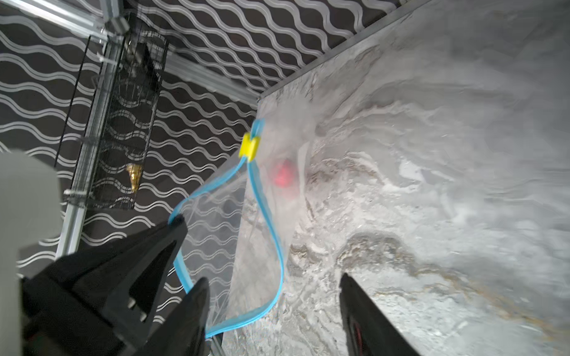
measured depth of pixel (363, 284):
30.2 cm
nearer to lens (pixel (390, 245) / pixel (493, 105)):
pixel (493, 105)
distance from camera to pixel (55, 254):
43.0 cm
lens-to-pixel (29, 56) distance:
40.7 cm
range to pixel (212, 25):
44.5 cm
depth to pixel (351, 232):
32.9 cm
